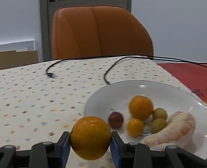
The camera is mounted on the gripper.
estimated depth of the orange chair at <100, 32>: 71.5 centimetres
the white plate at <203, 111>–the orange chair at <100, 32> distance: 54.8 centimetres
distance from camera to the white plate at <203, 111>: 26.6 centimetres
